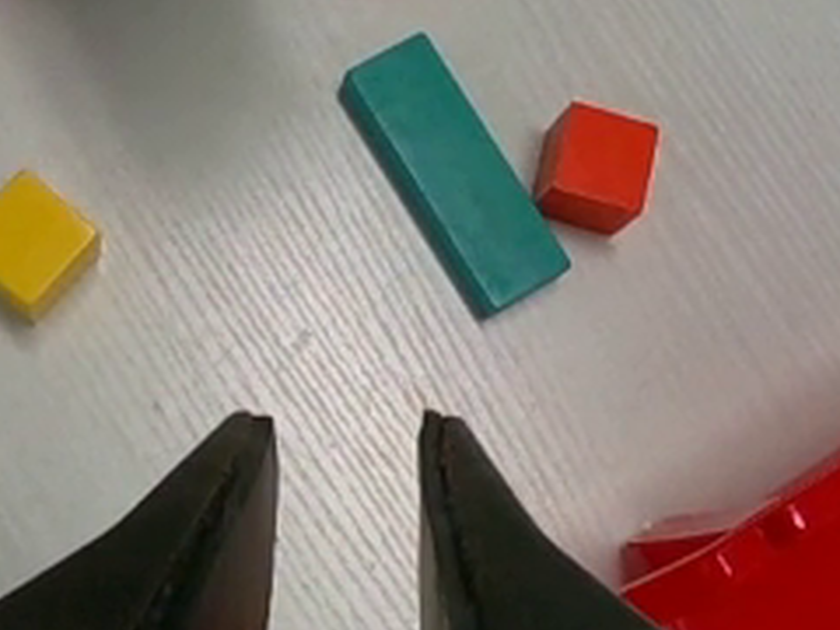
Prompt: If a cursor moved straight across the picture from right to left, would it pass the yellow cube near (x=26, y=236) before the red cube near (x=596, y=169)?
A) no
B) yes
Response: A

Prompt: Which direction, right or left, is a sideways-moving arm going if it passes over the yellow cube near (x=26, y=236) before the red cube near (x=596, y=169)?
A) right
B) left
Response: A

